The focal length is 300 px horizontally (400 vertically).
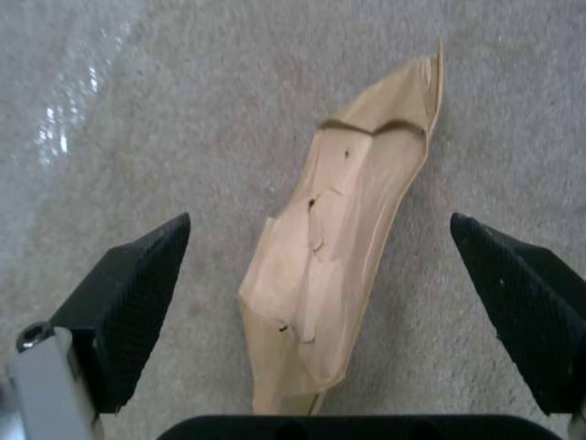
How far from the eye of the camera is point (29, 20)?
0.243m

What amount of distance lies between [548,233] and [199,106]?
0.862 ft

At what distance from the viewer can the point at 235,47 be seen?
0.764 feet

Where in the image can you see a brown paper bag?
(336, 245)

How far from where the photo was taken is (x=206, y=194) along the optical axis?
0.733 ft

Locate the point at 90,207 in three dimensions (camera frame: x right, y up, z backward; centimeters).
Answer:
(-15.5, 0.7, -22.4)

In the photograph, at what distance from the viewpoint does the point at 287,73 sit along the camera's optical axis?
0.230m

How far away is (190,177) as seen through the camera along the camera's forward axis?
0.738 ft

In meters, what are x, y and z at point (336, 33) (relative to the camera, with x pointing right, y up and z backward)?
(0.033, 0.109, -0.232)

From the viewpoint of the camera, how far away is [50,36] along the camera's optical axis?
241 mm

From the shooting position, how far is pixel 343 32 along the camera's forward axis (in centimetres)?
23.2

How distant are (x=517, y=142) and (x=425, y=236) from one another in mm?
86

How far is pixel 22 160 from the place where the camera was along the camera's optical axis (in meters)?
0.231

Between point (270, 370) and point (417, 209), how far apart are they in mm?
133

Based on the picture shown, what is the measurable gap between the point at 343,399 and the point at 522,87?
216mm
